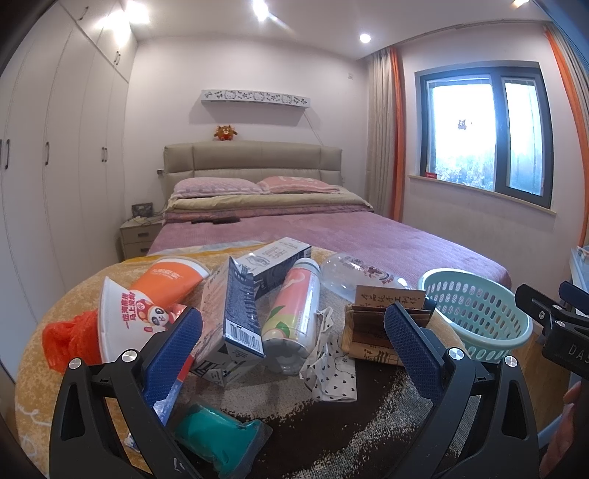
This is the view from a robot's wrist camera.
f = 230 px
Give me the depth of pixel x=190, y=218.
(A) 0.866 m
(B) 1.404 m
(B)
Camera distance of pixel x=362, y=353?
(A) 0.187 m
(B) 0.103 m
(A)
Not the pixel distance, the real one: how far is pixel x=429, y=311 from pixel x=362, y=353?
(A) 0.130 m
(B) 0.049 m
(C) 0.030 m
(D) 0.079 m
(D)
